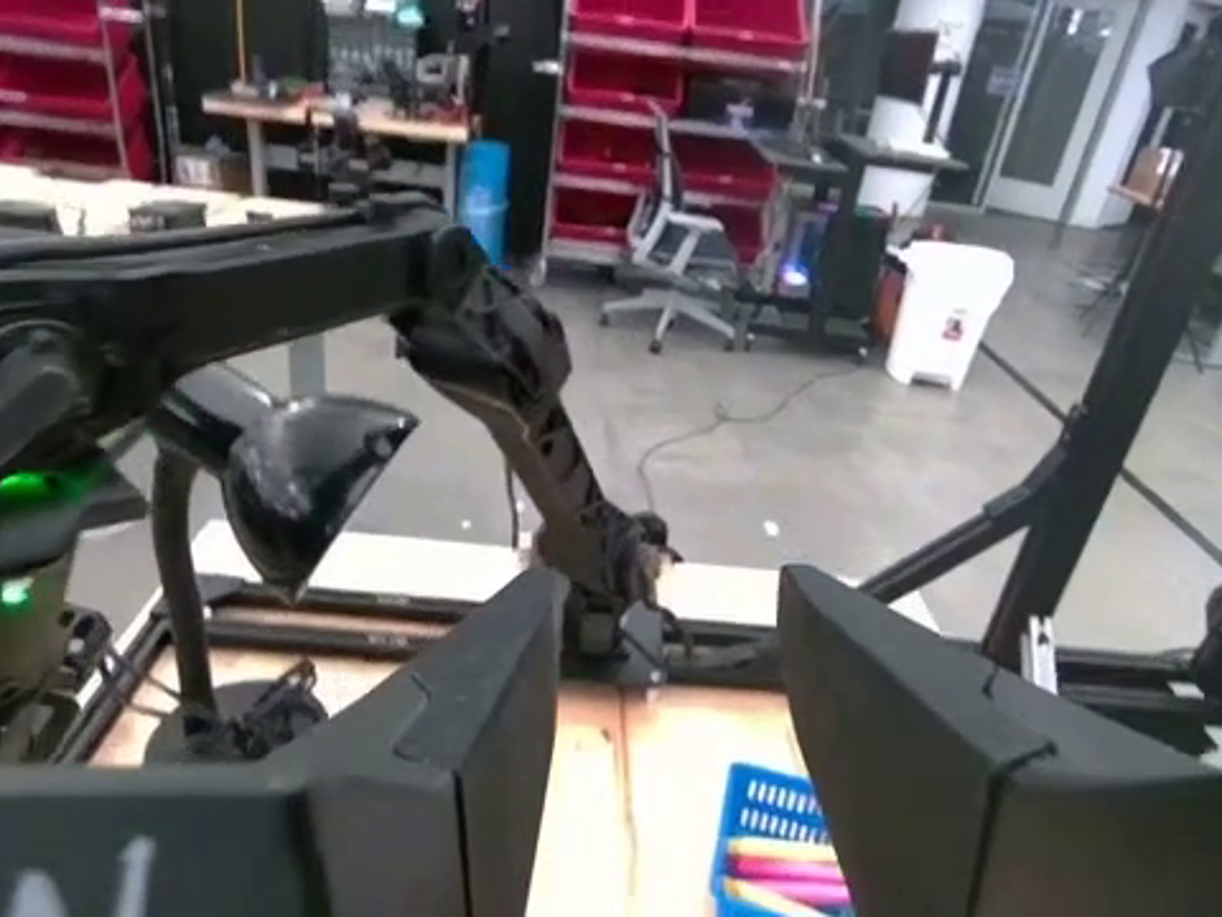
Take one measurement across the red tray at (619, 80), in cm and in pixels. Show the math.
Actual size ~ 56.1 cm
Edge pixels: (568, 76), (684, 91)
Apparent size = sqrt((684 - 568)**2 + (91 - 76)**2) = 117 px
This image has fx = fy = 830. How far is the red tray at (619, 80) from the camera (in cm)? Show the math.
Distance = focal length * actual size / apparent size = 830 * 56.1 / 117 = 398.0 cm
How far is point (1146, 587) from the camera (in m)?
2.556
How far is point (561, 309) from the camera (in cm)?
418.1
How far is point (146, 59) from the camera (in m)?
4.009
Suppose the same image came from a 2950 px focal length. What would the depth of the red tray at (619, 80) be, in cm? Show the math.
Distance = focal length * actual size / apparent size = 2950 * 56.1 / 117 = 1414.5 cm
